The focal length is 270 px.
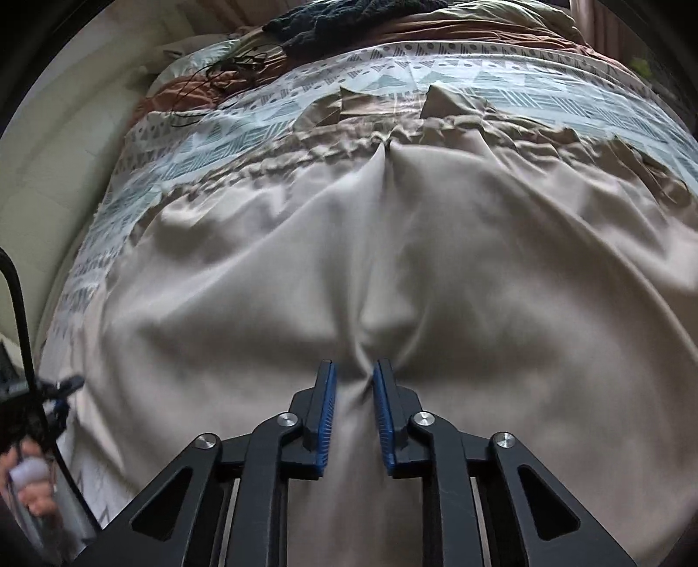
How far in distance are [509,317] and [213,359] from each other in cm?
14.6

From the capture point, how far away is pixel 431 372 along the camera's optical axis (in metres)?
0.106

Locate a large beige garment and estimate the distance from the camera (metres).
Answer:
(436, 244), 0.121 metres

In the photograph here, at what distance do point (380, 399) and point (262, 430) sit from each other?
42mm

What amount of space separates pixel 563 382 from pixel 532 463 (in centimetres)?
4.5

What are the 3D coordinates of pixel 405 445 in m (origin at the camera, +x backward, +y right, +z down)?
(-0.071, 0.016, 0.043)

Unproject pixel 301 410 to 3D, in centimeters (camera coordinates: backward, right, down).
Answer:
(-8.5, -1.7, 3.7)

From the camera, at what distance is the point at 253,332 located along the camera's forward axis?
127 mm

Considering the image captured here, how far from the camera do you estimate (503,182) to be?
0.116 meters

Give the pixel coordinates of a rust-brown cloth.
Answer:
(183, 87)

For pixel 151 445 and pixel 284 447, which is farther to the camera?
pixel 151 445

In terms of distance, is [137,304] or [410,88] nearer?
[137,304]

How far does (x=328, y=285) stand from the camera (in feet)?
0.426

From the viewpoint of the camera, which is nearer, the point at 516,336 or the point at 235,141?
the point at 516,336

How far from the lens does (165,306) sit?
167 mm

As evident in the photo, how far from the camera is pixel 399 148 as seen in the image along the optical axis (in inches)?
6.43

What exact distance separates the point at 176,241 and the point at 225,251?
0.072 metres

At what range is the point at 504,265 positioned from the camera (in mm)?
106

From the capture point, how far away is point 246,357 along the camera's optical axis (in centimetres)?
12.6
